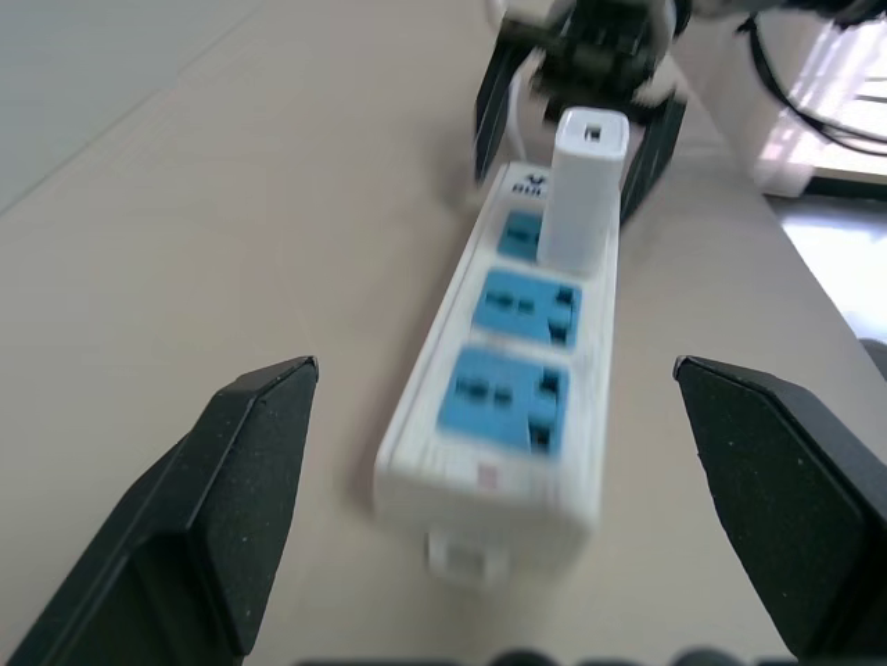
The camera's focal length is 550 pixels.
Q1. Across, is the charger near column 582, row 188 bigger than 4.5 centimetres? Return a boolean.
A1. False

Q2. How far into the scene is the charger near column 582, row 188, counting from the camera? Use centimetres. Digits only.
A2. 17.5

